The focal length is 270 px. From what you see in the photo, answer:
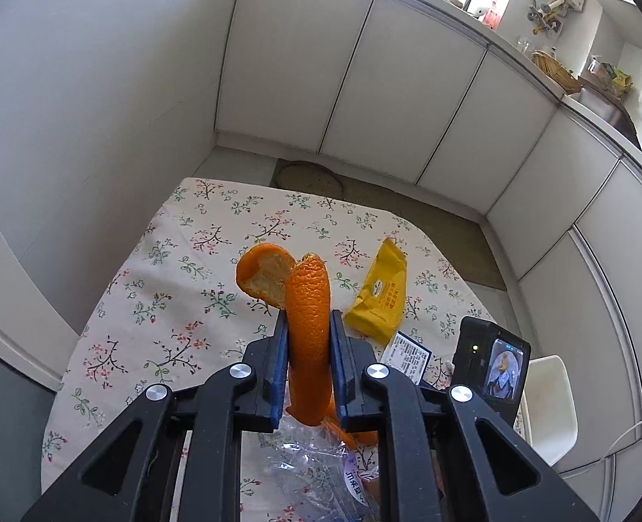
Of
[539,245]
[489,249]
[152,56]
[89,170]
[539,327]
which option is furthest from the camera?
[489,249]

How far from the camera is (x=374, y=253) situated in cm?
41.6

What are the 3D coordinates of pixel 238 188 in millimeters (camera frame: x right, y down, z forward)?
(-133, -117, 418)

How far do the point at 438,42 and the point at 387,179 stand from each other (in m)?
0.569

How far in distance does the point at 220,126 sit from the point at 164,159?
1.236 feet

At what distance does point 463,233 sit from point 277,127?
2.832ft

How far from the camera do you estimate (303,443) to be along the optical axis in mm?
227

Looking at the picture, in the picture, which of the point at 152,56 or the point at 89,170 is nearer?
the point at 89,170

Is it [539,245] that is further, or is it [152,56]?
[539,245]

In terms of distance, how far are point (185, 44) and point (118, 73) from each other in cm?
24.2

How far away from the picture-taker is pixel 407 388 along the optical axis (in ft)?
0.227

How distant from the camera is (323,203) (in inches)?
17.46

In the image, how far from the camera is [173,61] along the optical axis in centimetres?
40.8

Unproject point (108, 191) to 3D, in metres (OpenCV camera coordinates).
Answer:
(-0.379, -0.122, 0.368)

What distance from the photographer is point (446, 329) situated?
367 mm

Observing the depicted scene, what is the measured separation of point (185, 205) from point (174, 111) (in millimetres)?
350

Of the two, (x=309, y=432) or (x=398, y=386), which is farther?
(x=309, y=432)

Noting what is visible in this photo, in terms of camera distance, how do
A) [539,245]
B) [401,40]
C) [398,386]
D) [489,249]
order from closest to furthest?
[398,386] < [401,40] < [539,245] < [489,249]

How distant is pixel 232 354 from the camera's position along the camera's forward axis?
26.1cm

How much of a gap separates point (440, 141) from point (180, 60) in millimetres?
858

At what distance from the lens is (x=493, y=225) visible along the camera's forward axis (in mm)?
1033

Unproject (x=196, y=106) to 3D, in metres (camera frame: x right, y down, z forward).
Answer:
(-0.356, -0.443, 0.639)

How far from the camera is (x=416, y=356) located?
31.1 centimetres
